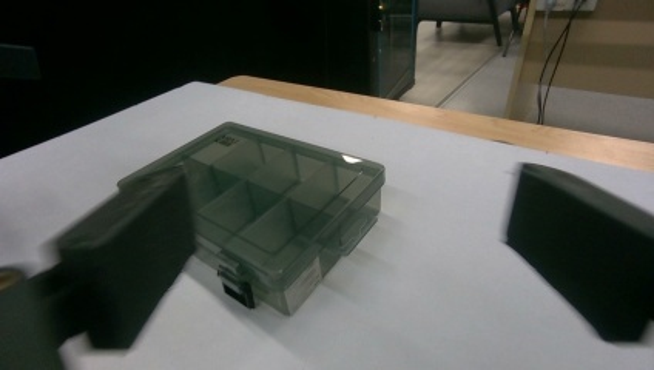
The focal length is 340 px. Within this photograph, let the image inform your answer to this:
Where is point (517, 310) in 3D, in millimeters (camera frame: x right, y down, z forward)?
(120, 79, 209)

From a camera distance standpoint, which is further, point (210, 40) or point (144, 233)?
point (210, 40)

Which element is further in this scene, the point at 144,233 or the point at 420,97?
the point at 420,97

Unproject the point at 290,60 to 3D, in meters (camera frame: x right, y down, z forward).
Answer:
(-0.146, -0.506, 1.369)

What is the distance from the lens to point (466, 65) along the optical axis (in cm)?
256.7

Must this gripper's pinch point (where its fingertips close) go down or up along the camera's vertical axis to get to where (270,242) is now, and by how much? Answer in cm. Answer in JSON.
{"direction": "down", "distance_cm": 3.4}

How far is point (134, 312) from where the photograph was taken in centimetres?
6.5

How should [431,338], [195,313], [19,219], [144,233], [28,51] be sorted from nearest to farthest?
[144,233] → [431,338] → [195,313] → [28,51] → [19,219]

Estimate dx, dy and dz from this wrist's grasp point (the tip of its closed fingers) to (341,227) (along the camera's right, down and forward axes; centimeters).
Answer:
(0.2, 2.3, 12.2)

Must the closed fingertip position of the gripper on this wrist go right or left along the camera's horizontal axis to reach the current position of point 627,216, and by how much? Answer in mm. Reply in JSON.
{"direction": "right", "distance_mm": 46}

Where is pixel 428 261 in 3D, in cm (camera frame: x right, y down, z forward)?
(7.5, 5.7, 24.8)

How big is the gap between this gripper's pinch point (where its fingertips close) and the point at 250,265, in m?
0.113

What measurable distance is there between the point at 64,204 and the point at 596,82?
1.574 meters

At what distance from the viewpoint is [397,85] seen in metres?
2.044

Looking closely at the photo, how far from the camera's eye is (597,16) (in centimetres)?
112.1

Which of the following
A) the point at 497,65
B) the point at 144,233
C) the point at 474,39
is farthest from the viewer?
the point at 474,39

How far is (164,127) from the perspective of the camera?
1.606ft

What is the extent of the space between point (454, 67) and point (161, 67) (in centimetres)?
222.4

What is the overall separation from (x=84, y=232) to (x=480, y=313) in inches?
8.61

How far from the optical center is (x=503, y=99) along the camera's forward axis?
2.032 meters

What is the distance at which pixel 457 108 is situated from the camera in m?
1.975

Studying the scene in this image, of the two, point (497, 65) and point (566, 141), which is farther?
point (497, 65)

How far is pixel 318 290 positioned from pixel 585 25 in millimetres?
1428

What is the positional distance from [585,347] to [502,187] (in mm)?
150

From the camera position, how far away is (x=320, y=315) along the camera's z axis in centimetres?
22.1

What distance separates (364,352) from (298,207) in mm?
109

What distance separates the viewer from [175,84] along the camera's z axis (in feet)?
3.339
